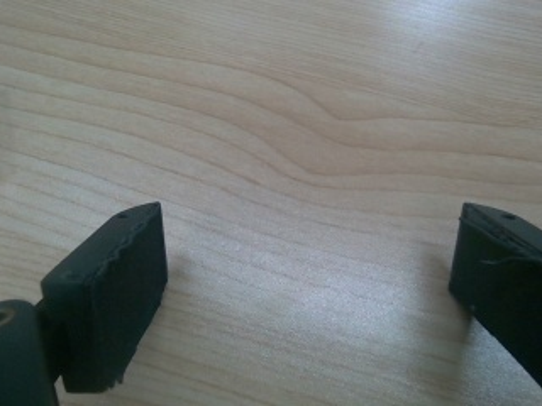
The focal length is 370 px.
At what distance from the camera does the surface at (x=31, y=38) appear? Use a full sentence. From where the picture was taken, the surface at (x=31, y=38) is about 15.2cm away.
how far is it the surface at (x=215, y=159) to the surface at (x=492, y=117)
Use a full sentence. The surface at (x=215, y=159) and the surface at (x=492, y=117) are 9.7cm apart.
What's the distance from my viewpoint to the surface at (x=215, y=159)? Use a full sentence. From where the picture was taken, the surface at (x=215, y=159) is about 12.1cm away.
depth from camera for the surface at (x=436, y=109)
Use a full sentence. In this image, the depth of the surface at (x=436, y=109) is roughly 13.0cm.
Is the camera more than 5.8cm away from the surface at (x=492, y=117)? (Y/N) Y
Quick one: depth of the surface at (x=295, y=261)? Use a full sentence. The distance from the camera to the surface at (x=295, y=261) is 10.4cm.
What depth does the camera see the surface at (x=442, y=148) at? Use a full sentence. Measured from the camera, the surface at (x=442, y=148) is 12.2cm away.
